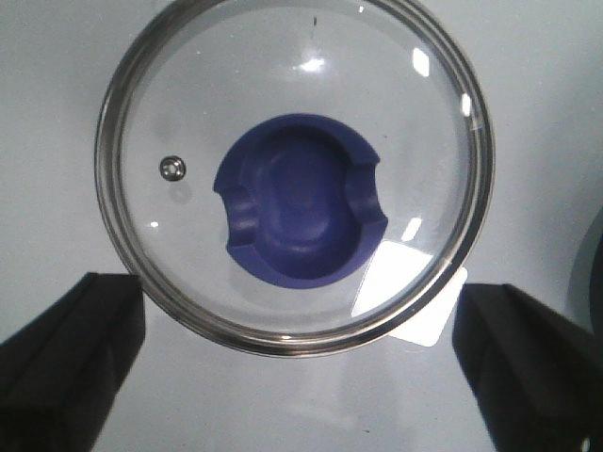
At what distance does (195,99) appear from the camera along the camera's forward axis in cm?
20.6

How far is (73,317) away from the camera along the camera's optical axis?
0.086 metres

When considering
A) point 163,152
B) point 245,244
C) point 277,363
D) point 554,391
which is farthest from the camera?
point 277,363

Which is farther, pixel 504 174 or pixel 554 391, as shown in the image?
pixel 504 174

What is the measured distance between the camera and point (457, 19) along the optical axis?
20.5 cm

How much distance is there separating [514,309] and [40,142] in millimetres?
200

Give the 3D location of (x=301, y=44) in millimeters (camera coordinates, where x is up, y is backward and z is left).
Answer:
(71, -204, 0)

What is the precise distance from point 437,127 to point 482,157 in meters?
0.025

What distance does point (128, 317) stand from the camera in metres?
0.091

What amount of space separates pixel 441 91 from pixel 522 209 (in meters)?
0.070

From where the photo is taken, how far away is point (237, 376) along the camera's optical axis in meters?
0.234

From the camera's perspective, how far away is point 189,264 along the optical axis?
221 millimetres

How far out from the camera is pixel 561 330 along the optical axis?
8.3cm

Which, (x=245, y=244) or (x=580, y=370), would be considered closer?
(x=580, y=370)

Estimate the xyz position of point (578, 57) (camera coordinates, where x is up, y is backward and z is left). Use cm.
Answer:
(6.7, -21.1, -12.5)

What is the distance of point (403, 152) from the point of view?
0.216m

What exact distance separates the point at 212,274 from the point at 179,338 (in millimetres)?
36

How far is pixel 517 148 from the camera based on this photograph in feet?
0.718

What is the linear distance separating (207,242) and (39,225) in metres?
0.076

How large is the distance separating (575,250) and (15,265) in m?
0.269

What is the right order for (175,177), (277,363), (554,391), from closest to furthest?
(554,391) < (175,177) < (277,363)

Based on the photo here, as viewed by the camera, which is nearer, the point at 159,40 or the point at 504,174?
the point at 159,40

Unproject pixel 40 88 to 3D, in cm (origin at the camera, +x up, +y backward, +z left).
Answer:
(5.0, -20.1, 11.3)
